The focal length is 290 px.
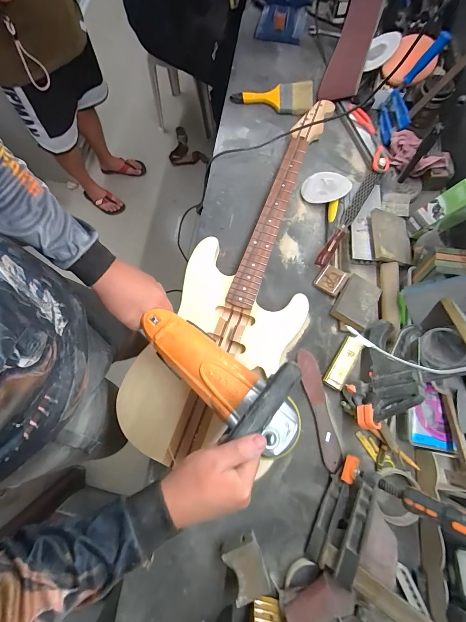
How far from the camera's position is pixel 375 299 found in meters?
0.608

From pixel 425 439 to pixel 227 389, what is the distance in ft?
1.229

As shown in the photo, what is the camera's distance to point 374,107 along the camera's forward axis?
809 millimetres

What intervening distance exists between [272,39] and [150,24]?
0.663 m

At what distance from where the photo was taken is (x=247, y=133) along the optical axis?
31.05 inches

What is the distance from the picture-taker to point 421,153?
62.0 cm

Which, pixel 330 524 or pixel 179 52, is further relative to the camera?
pixel 179 52

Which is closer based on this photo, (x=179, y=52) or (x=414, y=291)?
(x=414, y=291)

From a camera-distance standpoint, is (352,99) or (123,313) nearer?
(123,313)

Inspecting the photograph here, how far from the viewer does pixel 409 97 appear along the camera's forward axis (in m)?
0.753

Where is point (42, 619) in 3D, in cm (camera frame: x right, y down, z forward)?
(-17.5, 28.2, 26.4)

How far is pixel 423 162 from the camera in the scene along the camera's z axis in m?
0.667

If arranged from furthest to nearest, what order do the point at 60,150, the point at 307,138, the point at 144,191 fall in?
the point at 144,191 > the point at 60,150 > the point at 307,138

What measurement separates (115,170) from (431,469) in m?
1.886

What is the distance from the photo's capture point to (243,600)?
43.8cm

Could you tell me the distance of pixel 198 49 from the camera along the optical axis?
4.066ft

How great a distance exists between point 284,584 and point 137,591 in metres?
0.246

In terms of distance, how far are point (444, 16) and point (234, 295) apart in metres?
0.894

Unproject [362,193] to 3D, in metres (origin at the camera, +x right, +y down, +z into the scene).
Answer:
(0.310, -0.281, 0.690)

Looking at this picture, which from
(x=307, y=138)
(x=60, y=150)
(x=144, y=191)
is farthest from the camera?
(x=144, y=191)

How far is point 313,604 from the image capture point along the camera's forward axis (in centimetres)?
44.4

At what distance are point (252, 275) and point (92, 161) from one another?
5.028ft

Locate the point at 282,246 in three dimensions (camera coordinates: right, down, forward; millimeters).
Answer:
(116, -151, 679)
